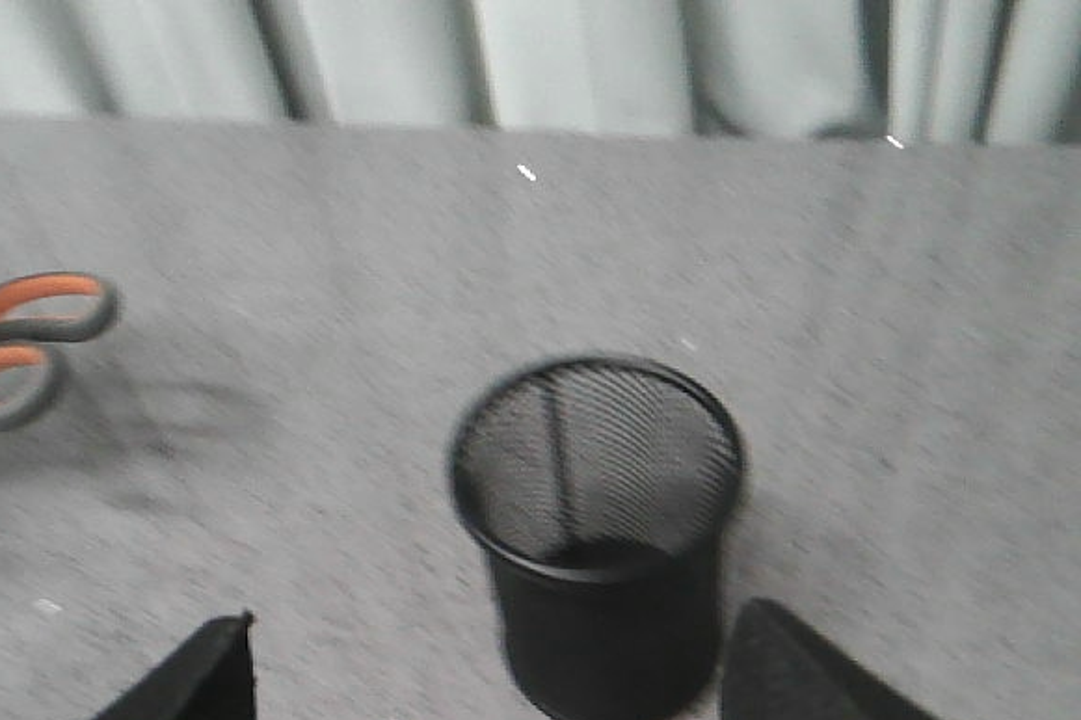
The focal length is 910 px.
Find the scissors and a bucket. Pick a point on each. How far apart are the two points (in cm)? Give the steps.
Scissors: at (8, 335), depth ≈ 37.1 cm
Bucket: at (598, 531), depth ≈ 34.9 cm
Gap in the image plane ≈ 24.8 cm
Depth gap = 37.1 − 34.9 = 2.2 cm
Total distance = √(gap in the image plane² + depth gap²) = √(24.8² + 2.2²) = 24.9 cm
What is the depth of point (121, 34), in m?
0.66
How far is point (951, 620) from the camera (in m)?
0.33
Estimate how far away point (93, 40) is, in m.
0.67
